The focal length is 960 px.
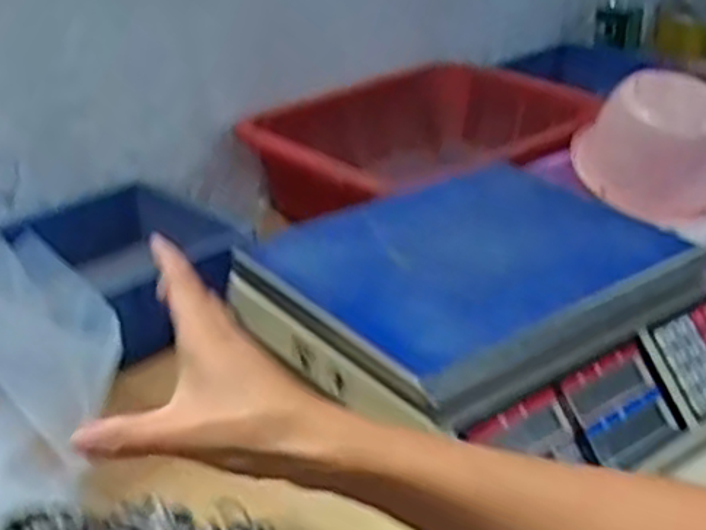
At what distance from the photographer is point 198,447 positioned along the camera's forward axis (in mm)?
413

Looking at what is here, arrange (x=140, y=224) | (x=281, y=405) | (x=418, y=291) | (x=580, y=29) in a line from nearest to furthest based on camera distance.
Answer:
(x=281, y=405)
(x=418, y=291)
(x=140, y=224)
(x=580, y=29)

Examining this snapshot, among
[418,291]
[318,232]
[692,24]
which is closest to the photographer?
[418,291]

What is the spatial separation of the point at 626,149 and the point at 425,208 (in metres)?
0.27

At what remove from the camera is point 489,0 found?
131.3cm

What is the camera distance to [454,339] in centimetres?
60.4

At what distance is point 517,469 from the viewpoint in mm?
391

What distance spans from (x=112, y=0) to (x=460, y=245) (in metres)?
0.44

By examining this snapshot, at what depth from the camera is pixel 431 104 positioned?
1.11m

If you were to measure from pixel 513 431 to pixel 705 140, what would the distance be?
44.6 cm

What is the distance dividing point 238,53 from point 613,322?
3.159 ft

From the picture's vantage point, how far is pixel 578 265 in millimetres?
698

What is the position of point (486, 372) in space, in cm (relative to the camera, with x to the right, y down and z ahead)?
(8.3, 6.6, 58.7)

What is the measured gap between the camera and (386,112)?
105.8 cm

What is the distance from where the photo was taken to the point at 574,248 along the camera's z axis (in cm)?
72.1

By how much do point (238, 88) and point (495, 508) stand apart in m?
1.24

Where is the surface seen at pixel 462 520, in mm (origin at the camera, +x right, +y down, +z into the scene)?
(46, 107, 399)

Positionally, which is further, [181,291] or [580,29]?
[580,29]

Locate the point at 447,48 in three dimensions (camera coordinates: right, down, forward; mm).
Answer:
(146, -333, 1467)

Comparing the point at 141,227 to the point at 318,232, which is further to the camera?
the point at 141,227

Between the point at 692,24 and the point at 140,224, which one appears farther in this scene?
the point at 692,24

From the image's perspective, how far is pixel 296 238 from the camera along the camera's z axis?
2.402 ft
